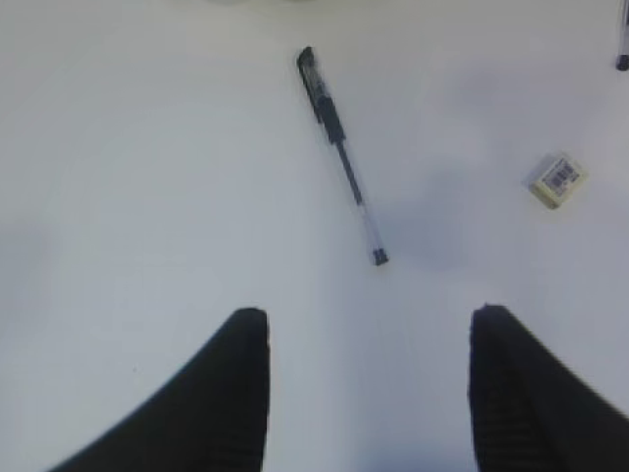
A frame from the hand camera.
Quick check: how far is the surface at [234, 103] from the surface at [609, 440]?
~37.4 centimetres
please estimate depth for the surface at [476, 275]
~41.2 centimetres
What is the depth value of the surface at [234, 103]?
~42.4 centimetres
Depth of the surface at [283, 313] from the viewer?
~39.7 centimetres
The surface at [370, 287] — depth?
~40.5 centimetres
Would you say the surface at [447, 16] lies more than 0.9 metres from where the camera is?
no
